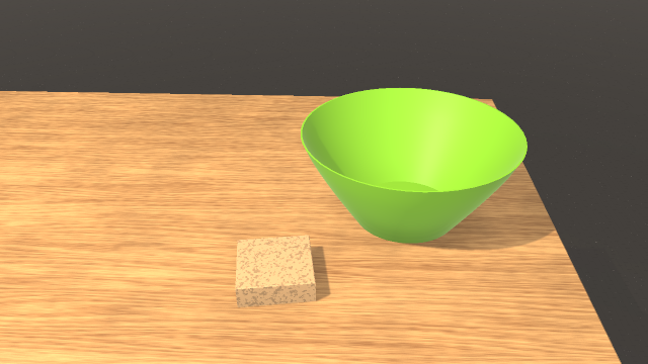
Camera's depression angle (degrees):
32
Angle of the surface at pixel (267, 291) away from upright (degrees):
2
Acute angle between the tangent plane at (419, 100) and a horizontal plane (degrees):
66
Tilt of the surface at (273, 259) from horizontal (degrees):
0
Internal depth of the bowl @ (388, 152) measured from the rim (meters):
0.103
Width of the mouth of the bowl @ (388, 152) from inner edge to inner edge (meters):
0.237
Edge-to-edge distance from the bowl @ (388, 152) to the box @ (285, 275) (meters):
0.050
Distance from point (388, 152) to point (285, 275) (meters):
0.249
